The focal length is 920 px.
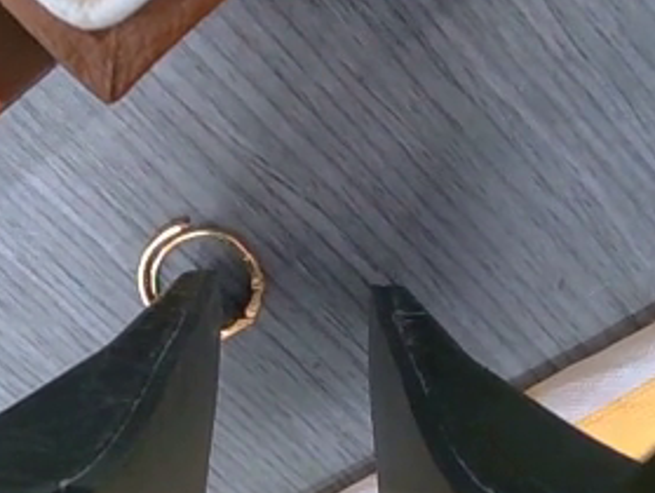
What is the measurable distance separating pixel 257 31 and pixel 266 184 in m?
0.024

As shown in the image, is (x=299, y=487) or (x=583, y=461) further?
(x=299, y=487)

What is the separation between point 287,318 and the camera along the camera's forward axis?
0.509ft

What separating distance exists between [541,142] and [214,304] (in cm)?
5.6

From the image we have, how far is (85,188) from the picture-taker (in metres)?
0.146

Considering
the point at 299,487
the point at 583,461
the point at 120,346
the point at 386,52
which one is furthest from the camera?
the point at 299,487

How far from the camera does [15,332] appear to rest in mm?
157

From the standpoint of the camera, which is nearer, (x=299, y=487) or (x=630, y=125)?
(x=630, y=125)

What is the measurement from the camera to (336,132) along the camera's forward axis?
0.464 ft

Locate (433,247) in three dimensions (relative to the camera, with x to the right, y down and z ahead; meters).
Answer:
(0.017, 0.000, 0.150)

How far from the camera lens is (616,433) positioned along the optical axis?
0.156 meters

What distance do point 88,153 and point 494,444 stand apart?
8.6 cm

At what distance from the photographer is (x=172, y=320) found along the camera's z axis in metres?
0.122

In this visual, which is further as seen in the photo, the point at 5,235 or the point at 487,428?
the point at 5,235

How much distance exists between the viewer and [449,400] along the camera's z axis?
0.313ft

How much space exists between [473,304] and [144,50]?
8.9cm

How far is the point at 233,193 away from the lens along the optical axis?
0.146 m

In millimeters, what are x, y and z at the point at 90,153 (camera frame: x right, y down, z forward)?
(-37, -15, 143)

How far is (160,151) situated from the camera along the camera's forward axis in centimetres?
14.3

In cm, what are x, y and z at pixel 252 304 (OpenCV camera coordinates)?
(-1.2, 0.9, 15.3)

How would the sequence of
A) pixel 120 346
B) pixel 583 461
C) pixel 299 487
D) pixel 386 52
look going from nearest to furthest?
pixel 583 461, pixel 120 346, pixel 386 52, pixel 299 487

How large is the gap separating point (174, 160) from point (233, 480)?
6.2 cm
